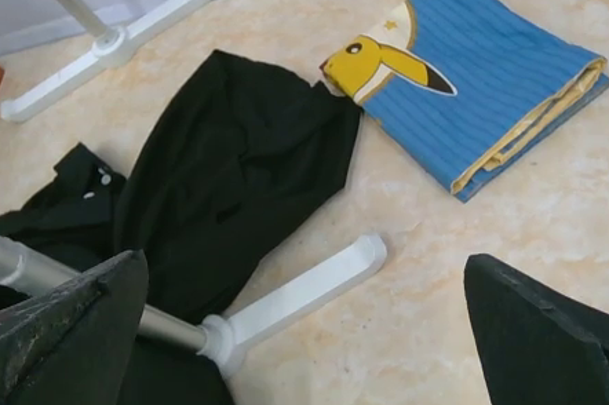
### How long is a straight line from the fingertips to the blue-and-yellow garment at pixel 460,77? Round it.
44cm.

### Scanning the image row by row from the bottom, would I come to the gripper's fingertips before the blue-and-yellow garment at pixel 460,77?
Yes.

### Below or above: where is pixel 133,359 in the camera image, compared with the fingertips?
Below.

